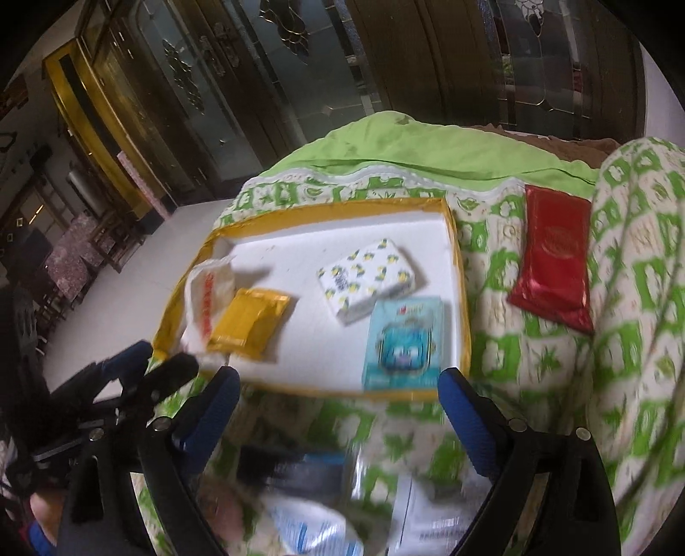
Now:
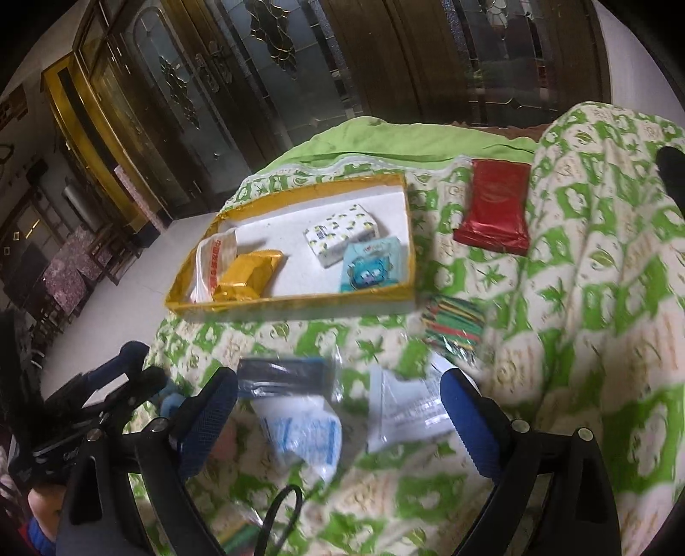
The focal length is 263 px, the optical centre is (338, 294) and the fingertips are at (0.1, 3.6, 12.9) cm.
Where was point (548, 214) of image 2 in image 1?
[624, 298]
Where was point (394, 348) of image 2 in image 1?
[427, 446]
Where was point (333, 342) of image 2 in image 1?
[354, 434]
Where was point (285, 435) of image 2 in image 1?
[299, 541]
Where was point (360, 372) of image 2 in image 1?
[384, 471]
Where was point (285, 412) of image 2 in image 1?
[298, 514]
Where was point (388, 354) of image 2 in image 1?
[419, 454]
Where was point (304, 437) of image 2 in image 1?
[321, 544]
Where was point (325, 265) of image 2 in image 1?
[345, 322]
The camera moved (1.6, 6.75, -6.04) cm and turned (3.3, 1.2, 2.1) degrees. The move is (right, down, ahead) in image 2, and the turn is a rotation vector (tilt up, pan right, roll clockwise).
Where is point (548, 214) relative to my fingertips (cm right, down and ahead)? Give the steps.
Match in image 1: (624, 298)
Lens distortion: too large to triangulate
Depth ≈ 15.8 cm
Right of the camera ≈ 17.3 cm
Down from the camera ≈ -6.7 cm
From the fingertips = (right, down, depth) − fingertips = (17.3, -6.7, 15.8) − (0.1, 3.6, 12.9) = (17.2, -10.3, 2.9) cm
If I closed now, would that point be between the fingertips? no
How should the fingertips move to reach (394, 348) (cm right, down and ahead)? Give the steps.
Match in image 1: (427, 446)
Lens distortion: too large to triangulate
Depth ≈ 20.6 cm
Right of the camera = (x − centre x) × depth / focal length = (394 − 338) × 20.6 / 263 = 4.4 cm
Down from the camera = (y − centre y) × depth / focal length = (348 − 294) × 20.6 / 263 = 4.2 cm
From the fingertips = (right, down, depth) − fingertips = (4.4, 4.2, 20.6) − (0.1, 3.6, 12.9) = (4.3, 0.6, 7.7) cm
If I closed now, would that point be between the fingertips? no
